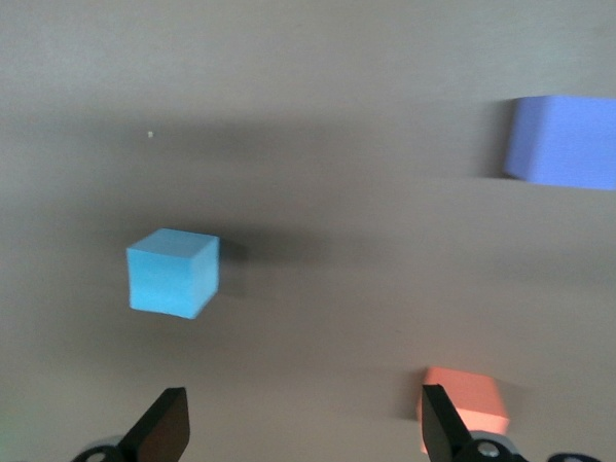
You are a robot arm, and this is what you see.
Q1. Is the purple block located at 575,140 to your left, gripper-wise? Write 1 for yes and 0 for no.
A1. 0

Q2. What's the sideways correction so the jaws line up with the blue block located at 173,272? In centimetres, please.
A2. Left: 12 cm.

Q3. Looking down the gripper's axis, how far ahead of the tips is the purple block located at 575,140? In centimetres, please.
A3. About 12 cm.

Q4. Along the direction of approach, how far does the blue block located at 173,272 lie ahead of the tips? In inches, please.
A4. About 7 in.

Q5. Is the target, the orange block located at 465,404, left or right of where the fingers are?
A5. Right.

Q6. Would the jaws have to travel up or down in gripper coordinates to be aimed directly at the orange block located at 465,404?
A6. Down.

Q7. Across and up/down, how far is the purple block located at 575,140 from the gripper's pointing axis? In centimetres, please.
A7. Right: 18 cm; up: 12 cm.

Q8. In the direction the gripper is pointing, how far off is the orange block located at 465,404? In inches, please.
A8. About 8 in.

